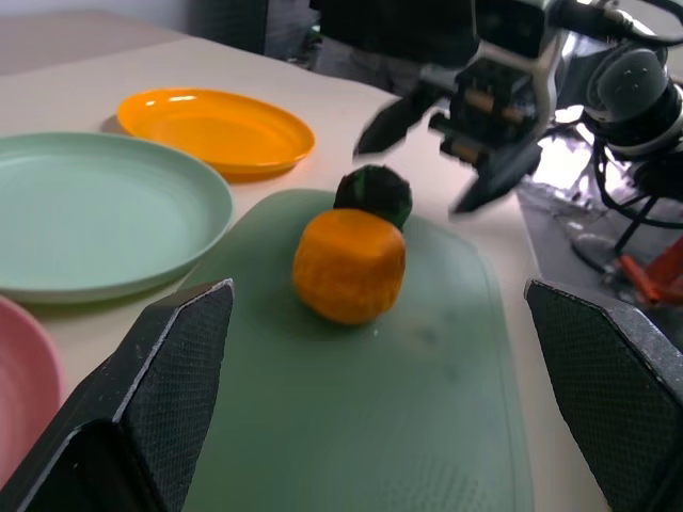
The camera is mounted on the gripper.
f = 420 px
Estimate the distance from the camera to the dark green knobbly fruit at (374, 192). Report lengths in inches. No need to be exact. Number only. 12
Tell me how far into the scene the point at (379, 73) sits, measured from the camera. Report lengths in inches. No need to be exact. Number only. 37
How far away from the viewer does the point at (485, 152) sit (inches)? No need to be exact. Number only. 11
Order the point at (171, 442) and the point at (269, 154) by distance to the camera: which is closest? point at (171, 442)
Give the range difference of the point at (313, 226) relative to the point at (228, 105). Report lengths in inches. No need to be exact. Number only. -10
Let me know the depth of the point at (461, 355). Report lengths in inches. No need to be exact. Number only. 10
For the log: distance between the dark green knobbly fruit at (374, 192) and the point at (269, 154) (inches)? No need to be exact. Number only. 7
